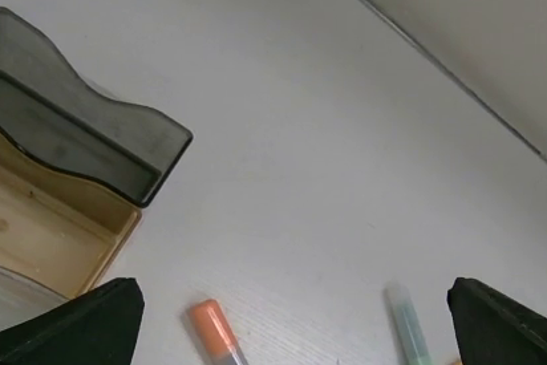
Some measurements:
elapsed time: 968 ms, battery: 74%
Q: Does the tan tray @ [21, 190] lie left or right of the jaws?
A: Left.
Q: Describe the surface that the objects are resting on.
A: The objects rest on a plain, smooth, whitish-grey surface.
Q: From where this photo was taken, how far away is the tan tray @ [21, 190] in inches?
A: 15.0 inches.
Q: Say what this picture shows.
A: It shows a gripper's view of a pale surface with open trays at the left and two slim, pen-like objects near the bottom.
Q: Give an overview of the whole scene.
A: Open trays, one dark grey and one tan, sit at the left on a pale surface, with part of a clearer one below them. An orange-ended stick-like object and a pale teal one lie near the bottom edge. Two dark gripper fingers reach in from the lower corners.
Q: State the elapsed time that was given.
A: 968 ms
